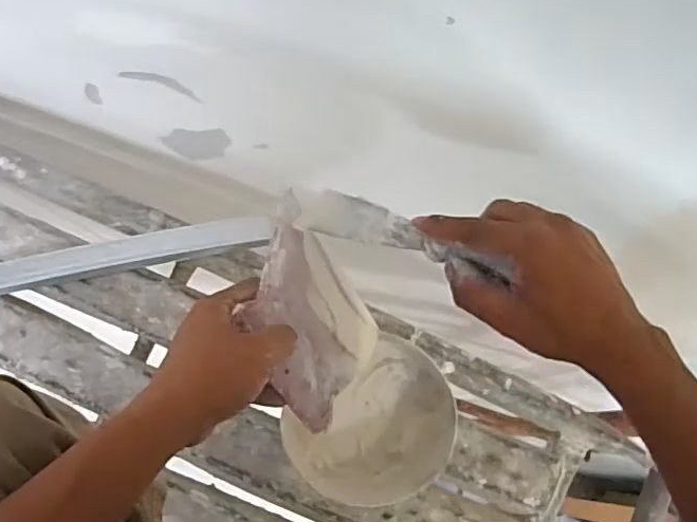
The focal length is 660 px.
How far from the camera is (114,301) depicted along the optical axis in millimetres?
663

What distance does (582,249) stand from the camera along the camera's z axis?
0.373 metres

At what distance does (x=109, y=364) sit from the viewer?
0.663 metres

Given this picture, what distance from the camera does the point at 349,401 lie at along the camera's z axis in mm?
678

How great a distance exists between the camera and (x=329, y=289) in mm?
514

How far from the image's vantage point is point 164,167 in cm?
88.4

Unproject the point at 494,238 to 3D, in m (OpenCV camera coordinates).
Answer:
(0.090, -0.015, 0.394)

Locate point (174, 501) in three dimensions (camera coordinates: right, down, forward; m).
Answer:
(-0.178, 0.248, 0.626)

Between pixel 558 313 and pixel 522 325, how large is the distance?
23 mm

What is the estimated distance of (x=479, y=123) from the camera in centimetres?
49.0

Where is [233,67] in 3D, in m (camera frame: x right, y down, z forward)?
(-0.106, -0.188, 0.601)

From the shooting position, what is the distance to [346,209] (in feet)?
1.504

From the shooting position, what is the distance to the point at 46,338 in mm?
656
